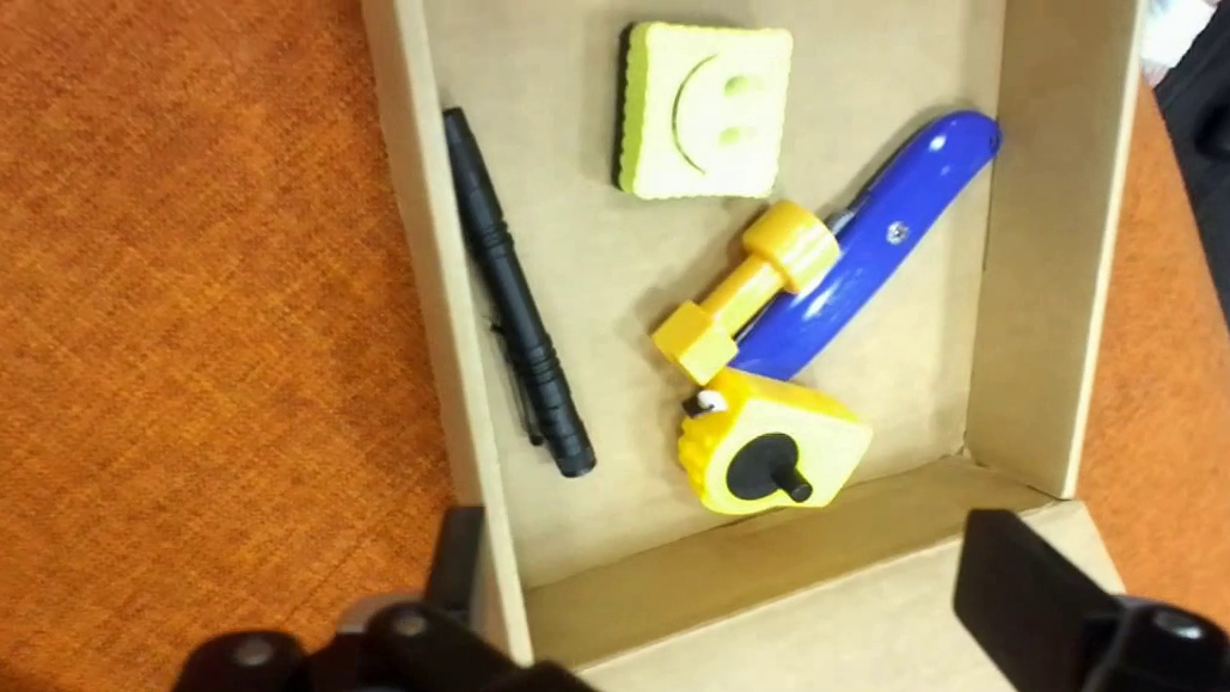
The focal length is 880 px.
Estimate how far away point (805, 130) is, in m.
0.310
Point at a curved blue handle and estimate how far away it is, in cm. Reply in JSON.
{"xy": [864, 257], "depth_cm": 32.2}
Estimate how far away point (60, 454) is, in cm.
27.7
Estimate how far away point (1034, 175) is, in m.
0.335
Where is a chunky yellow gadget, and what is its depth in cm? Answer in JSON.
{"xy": [787, 436], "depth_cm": 31.4}
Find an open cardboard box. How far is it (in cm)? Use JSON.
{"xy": [1044, 240], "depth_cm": 34.0}
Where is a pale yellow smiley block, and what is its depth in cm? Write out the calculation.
Location: (704, 109)
Edge pixels: (622, 108), (784, 118)
Size in pixels = sqrt((784 - 622)**2 + (118 - 108)**2) = 162 px
Real size ~ 5.4 cm
Distance from the camera = focal length * real size / size in pixels = 880 * 5.4 / 162 = 29.3 cm
